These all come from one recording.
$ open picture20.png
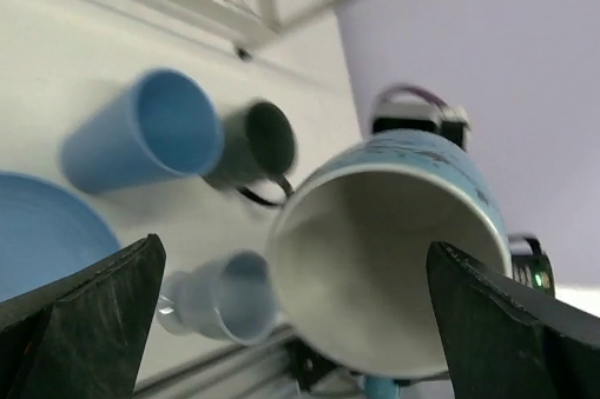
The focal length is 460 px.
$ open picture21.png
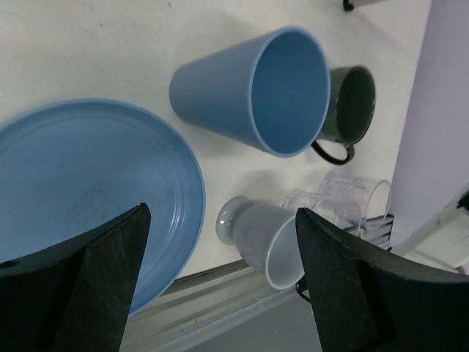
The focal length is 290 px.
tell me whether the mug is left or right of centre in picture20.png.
left

